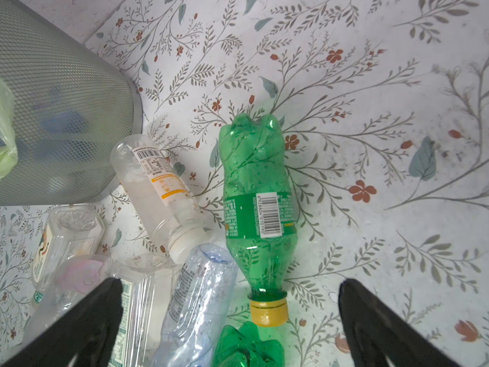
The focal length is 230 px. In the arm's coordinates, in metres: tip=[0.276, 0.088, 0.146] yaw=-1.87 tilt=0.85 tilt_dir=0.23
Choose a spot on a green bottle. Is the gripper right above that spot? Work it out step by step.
Green bottle: pixel (257, 182)
Spot straight below the gripper: (291, 259)
Gap right in the picture ≈ -0.018 m
Gap up in the picture ≈ 0.055 m
Picture right, in the arm's axes = (cos(yaw), sin(yaw)) = (cos(-1.87), sin(-1.87)) = (-0.295, -0.956)
Picture up, in the arm's axes = (-sin(yaw), cos(yaw)) = (0.956, -0.295)
Move = gap right × picture right + gap up × picture up = -0.018 × (-0.295, -0.956) + 0.055 × (0.956, -0.295) = (0.058, 0.001) m
Target = tip + move = (0.276, 0.088) + (0.058, 0.001) = (0.334, 0.089) m
Distance to move = √(0.058² + 0.001²) = 0.058 m
Lined up (within 0.02 m)? 0.058 ≥ 0.02, so no
